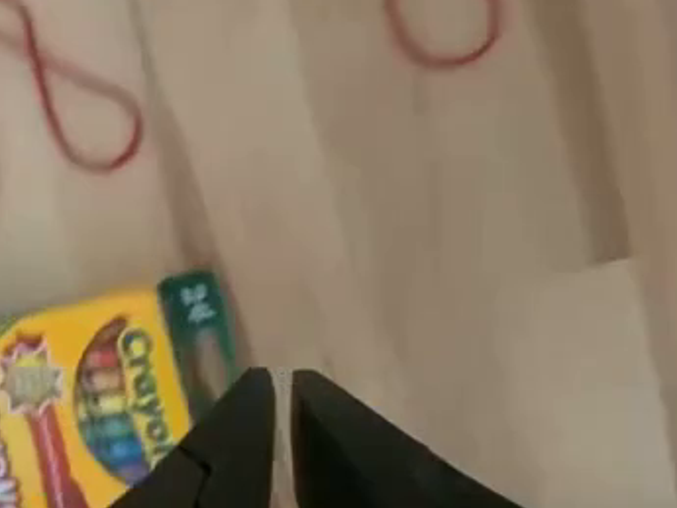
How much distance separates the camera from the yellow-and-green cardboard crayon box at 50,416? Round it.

around 7 inches

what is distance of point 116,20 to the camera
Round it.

around 8 inches

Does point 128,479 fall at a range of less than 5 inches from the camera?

no

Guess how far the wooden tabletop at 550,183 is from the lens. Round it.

around 9 inches

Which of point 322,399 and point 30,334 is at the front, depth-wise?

point 322,399

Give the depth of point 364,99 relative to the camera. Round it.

around 9 inches

